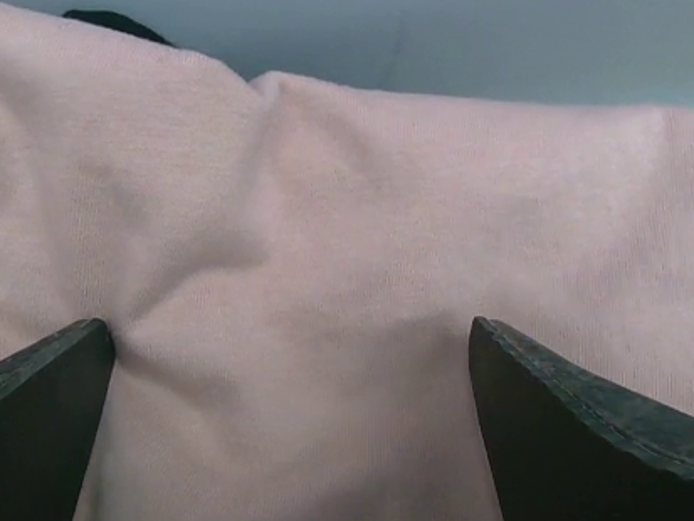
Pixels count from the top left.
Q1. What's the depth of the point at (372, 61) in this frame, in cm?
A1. Roughly 18.9 centimetres from the viewpoint.

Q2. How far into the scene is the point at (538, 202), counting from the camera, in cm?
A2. 16.0 centimetres.

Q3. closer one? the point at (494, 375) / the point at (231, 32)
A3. Looks like the point at (494, 375).

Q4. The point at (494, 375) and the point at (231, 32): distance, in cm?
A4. It's about 10.7 centimetres.

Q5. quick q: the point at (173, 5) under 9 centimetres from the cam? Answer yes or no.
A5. No

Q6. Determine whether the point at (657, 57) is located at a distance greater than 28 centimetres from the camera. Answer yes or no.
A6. No

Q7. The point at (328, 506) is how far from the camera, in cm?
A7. Depth: 13.7 centimetres.

